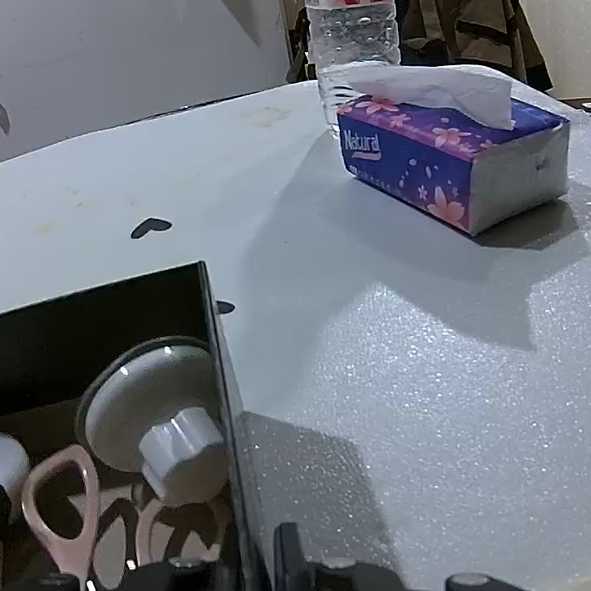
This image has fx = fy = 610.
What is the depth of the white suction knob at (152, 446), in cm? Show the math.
Real size ≈ 4.8 cm
Edge pixels: (137, 346), (161, 501)
Size in pixels = √((161 - 137)² + (501 - 346)²) = 157 px
Depth = focal length · real size / size in pixels = 610 · 4.8 / 157 = 18.6 cm
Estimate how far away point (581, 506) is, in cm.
17.7
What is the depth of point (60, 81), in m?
1.002
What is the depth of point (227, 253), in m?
0.333
